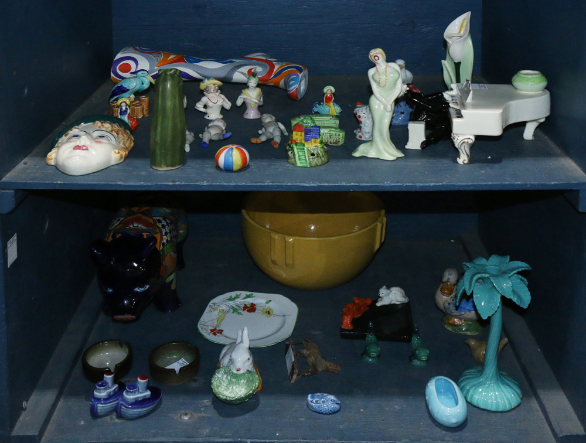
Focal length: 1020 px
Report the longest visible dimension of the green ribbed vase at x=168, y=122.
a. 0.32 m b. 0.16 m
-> b
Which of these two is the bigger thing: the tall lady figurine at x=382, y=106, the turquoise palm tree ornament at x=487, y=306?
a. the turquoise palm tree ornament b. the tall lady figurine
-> a
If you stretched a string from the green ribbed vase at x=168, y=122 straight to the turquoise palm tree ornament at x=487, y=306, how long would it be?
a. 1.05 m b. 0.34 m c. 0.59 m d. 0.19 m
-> c
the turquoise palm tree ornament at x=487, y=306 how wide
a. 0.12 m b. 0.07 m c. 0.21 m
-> a
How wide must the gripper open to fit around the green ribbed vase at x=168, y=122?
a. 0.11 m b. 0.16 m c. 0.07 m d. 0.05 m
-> d
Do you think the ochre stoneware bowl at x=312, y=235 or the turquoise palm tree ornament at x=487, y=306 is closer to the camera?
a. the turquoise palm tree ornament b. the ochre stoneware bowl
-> a
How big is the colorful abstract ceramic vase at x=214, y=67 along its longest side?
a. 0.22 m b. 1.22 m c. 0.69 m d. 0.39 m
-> d
